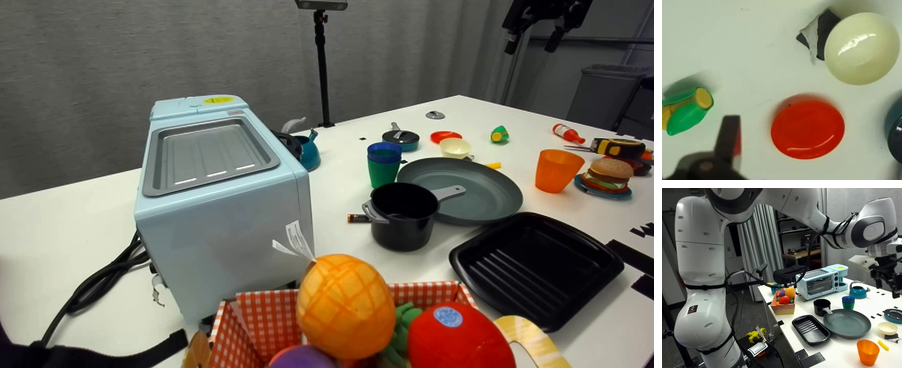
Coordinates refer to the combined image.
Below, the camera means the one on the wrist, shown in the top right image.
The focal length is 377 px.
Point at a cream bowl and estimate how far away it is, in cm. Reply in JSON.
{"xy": [861, 49], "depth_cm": 42.0}
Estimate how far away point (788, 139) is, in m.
0.51
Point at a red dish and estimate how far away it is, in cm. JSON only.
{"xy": [807, 127], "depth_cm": 50.3}
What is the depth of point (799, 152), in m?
0.52
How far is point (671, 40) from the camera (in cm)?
44.3
